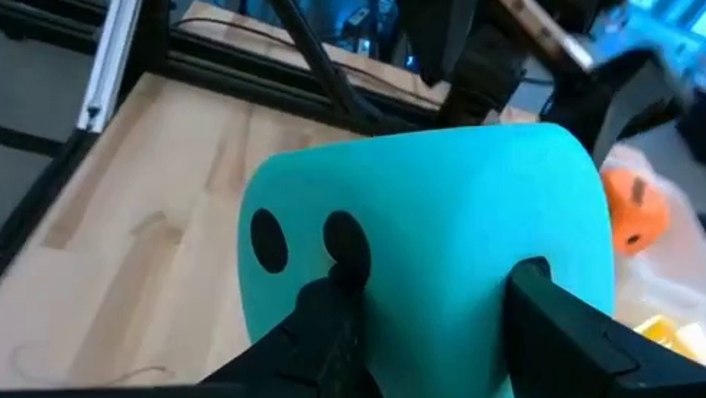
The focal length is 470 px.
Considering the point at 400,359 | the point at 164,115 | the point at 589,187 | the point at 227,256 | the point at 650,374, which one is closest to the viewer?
the point at 650,374

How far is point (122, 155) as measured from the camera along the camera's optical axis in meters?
0.436

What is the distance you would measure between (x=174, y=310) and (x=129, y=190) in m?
0.122

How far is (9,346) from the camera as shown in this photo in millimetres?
303

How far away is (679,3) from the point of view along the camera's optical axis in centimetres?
349.3

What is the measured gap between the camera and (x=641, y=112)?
0.214 meters

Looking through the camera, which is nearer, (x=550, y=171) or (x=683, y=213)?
(x=550, y=171)

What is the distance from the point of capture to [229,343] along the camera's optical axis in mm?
344

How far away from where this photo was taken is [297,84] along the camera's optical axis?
569 mm

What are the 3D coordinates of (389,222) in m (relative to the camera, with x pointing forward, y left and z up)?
(0.084, -0.007, -0.004)

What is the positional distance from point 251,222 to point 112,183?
0.335 m

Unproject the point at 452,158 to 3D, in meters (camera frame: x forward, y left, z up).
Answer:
(0.086, -0.018, 0.007)

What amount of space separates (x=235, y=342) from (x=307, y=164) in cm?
27.7

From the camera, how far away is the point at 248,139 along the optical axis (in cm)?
50.3

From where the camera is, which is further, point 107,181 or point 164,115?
point 164,115

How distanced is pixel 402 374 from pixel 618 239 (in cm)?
51.8

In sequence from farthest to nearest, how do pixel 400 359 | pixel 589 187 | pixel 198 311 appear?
pixel 198 311, pixel 589 187, pixel 400 359

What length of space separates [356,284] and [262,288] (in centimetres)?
4.3

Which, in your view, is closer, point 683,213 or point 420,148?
point 420,148

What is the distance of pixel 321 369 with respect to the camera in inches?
2.45

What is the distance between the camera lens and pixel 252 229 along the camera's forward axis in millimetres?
127

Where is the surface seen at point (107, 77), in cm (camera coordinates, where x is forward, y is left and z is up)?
(44.7, 22.0, 10.9)

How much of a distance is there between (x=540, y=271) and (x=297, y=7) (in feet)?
1.431
